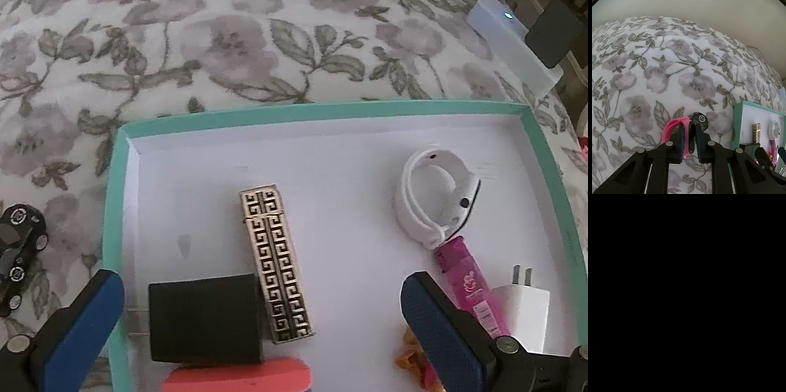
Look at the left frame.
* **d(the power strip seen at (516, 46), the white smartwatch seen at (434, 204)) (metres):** 0.206
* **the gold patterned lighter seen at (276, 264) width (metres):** 0.020
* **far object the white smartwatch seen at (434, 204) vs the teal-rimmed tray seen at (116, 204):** white smartwatch
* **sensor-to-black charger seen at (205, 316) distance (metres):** 0.137
